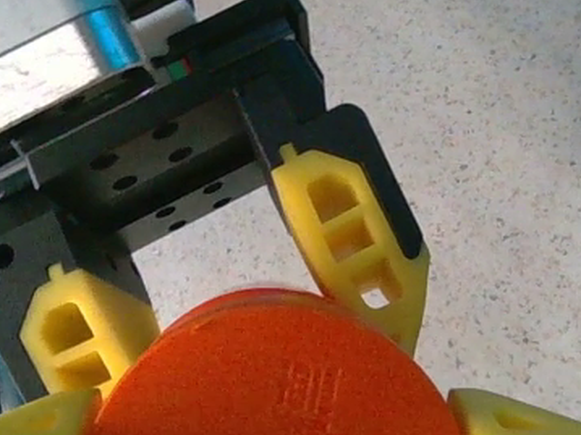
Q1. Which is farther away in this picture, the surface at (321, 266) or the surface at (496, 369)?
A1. The surface at (496, 369)

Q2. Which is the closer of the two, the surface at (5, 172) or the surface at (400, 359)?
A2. The surface at (400, 359)

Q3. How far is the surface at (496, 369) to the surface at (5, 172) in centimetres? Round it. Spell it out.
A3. Twenty-eight centimetres

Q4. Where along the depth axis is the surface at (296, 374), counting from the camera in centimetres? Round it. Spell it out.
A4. Eight centimetres

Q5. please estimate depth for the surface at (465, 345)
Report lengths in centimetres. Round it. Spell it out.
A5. Thirty-six centimetres

